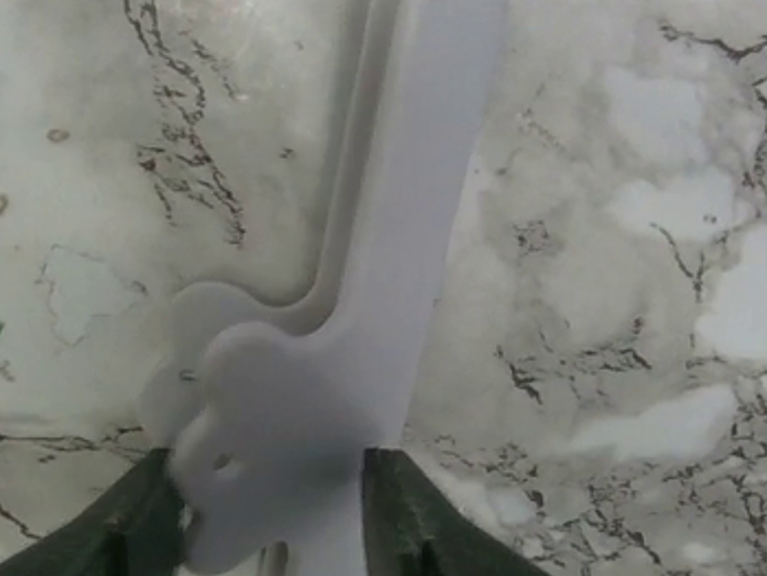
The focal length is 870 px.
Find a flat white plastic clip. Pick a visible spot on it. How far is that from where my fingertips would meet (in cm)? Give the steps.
Where the fingertips would meet: pixel (272, 462), depth ≈ 14.9 cm
Flat white plastic clip: pixel (341, 355), depth ≈ 14.8 cm
Ahead = object depth - fingertip depth = 14.8 - 14.9 = -0.1 cm
Right of the fingertips ≈ 1.2 cm
Down from the fingertips ≈ -1.8 cm
Straight-line distance = sqrt(ahead^2 + right^2 + down^2) = sqrt((-0.1)^2 + 1.2^2 + (-1.8)^2) = 2.2 cm
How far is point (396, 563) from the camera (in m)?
0.10
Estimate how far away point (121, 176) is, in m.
0.14
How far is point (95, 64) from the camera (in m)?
0.13
